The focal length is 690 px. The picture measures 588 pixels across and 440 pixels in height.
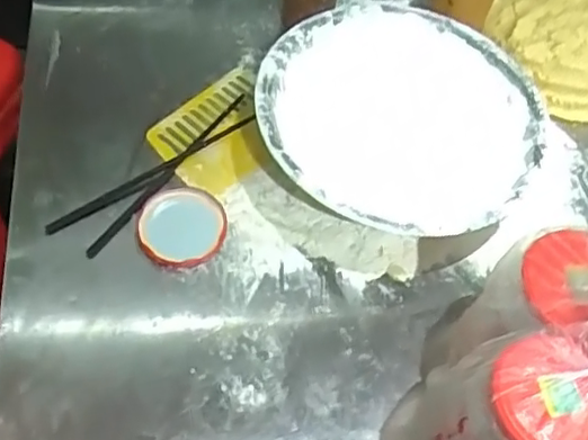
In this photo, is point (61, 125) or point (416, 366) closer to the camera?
point (416, 366)

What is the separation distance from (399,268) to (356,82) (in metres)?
0.199

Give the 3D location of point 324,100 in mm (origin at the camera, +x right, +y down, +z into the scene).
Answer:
(31, -121, 704)

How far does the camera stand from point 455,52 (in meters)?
0.740

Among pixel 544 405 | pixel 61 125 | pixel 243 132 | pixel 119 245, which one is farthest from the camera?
pixel 61 125

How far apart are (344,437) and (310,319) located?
11.1 cm

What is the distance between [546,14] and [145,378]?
1.930 feet

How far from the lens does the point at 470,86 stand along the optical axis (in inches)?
28.90

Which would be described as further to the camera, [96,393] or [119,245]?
[119,245]

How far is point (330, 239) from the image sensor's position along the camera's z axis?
67.4cm

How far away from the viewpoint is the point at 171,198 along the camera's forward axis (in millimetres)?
680

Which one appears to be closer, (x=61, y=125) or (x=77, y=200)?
(x=77, y=200)

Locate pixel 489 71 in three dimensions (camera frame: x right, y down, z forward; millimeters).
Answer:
(204, -156, 727)

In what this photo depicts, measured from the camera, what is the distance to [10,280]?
25.09 inches

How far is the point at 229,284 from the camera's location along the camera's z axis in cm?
64.2

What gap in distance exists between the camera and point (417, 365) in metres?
0.608

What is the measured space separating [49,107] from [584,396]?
0.763 meters

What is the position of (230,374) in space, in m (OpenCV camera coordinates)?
(-0.055, 0.133, 0.595)

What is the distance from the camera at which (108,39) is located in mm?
902

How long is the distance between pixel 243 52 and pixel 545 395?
53.8cm

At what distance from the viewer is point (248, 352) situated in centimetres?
60.8

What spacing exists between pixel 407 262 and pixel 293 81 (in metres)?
0.213

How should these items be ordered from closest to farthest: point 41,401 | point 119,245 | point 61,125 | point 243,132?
point 41,401 < point 119,245 < point 243,132 < point 61,125
